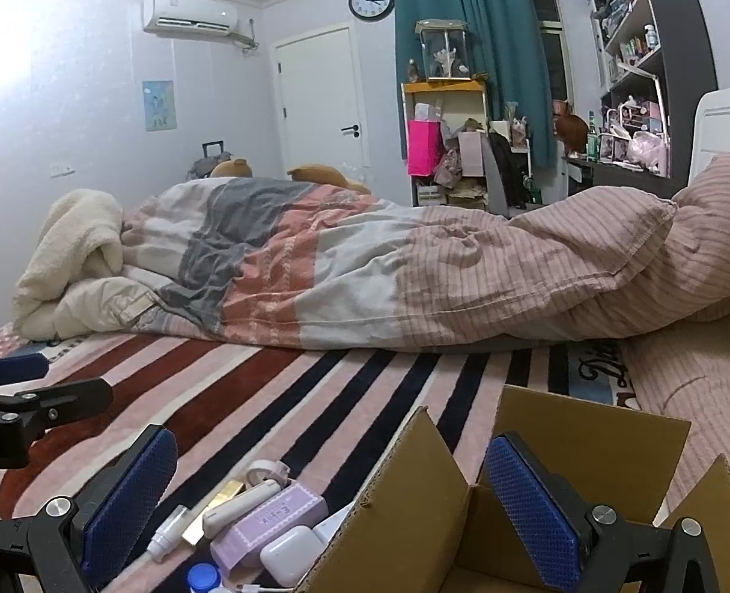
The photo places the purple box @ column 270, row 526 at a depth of 0.263 meters.
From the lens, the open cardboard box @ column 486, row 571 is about 0.221 meters away.
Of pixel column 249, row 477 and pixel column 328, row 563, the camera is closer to pixel column 328, row 563.
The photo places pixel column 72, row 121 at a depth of 1.566 meters.
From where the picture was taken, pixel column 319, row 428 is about 0.417 meters away.
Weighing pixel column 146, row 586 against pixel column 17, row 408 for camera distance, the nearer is pixel column 17, row 408.
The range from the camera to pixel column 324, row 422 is 0.427 meters.
